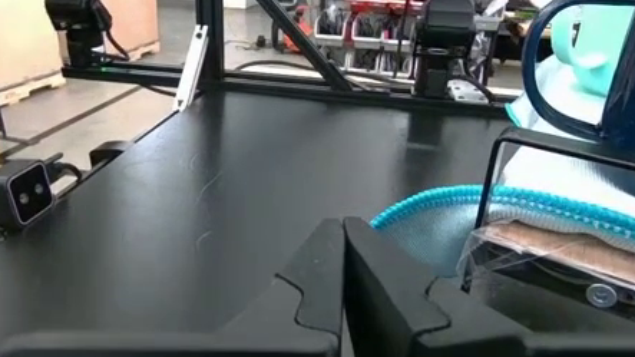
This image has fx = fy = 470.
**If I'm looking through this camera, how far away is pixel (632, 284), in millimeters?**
133mm from the camera.

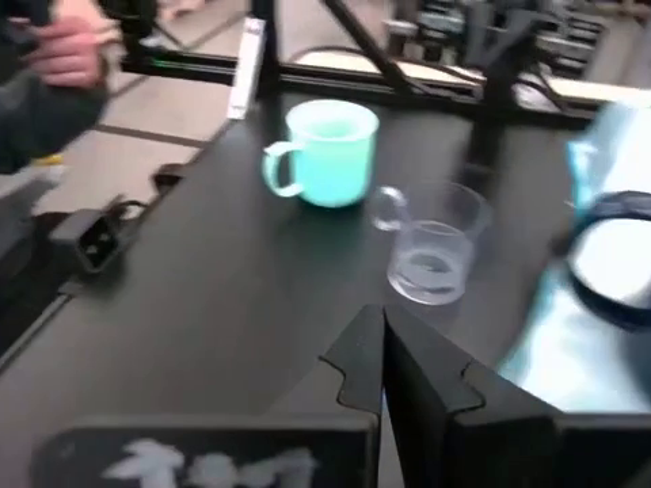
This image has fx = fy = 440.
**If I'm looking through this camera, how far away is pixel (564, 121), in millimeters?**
615mm from the camera.

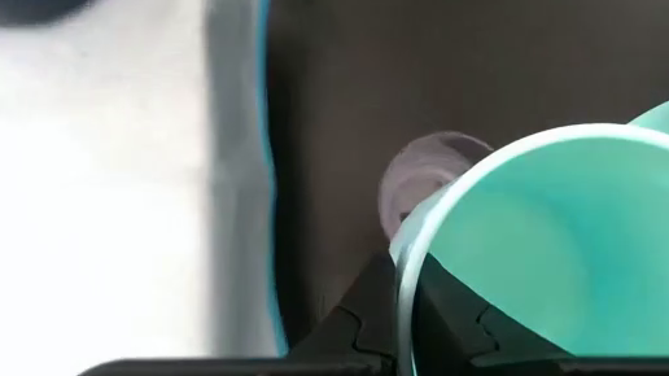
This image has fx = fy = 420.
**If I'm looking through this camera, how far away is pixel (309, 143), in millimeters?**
317mm from the camera.

